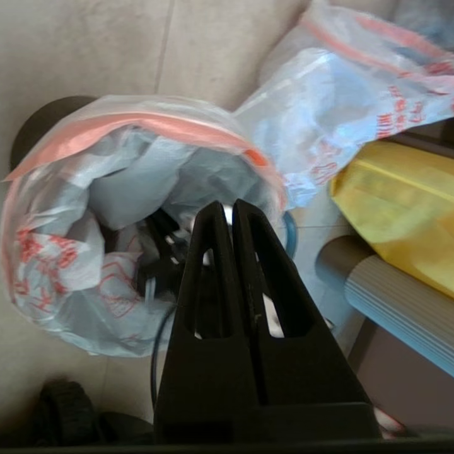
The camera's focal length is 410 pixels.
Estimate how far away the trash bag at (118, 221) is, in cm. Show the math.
Physical span ~ 24.2 cm
Endpoints: (26, 317), (225, 111)
Span in the image = sqrt((225 - 26)**2 + (317 - 111)**2) = 286 px
Distance = focal length * physical span / span in the image = 410 * 24.2 / 286 = 34.7 cm
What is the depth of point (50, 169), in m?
0.297
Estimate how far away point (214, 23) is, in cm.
59.6
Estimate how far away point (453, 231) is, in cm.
70.6
